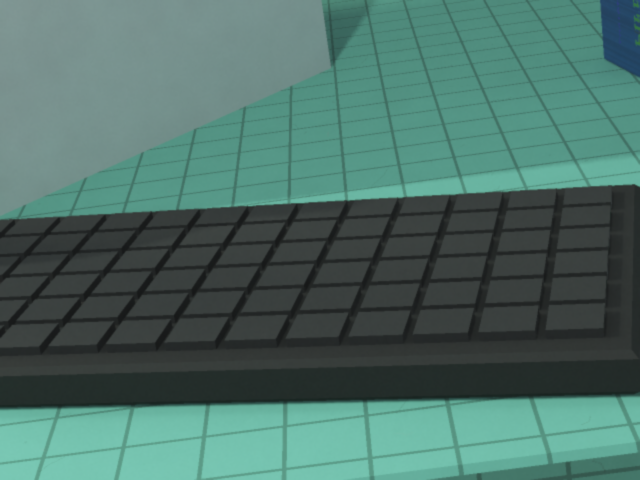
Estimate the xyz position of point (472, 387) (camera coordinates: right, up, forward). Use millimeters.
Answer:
(43, -42, 398)

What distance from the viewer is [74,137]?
630 mm

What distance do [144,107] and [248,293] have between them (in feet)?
0.739

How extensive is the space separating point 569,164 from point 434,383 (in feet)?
0.633

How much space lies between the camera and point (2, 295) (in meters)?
0.477

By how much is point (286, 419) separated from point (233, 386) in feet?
0.066

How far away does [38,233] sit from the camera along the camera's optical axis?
0.529m

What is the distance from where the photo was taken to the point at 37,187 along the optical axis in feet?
2.030

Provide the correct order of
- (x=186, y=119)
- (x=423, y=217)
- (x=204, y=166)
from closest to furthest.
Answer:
1. (x=423, y=217)
2. (x=204, y=166)
3. (x=186, y=119)

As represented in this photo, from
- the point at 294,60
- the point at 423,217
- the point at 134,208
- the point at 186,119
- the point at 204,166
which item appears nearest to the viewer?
the point at 423,217

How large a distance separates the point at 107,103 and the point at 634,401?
0.331 meters

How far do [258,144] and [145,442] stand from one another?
26.5 centimetres

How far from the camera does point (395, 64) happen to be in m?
0.742

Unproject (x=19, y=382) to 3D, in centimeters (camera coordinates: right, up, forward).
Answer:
(-9.2, -4.3, 43.0)

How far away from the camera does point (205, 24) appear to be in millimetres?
680

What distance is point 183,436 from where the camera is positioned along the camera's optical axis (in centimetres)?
40.4

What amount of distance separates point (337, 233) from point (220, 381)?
3.85 inches

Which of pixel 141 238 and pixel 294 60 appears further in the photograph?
pixel 294 60

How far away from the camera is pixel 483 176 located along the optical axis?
56.7 centimetres

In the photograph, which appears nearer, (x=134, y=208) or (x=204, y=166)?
(x=134, y=208)

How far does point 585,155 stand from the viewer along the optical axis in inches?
22.56

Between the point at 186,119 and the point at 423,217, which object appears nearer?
the point at 423,217

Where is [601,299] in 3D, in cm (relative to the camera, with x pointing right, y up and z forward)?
(8.2, -1.7, 41.0)
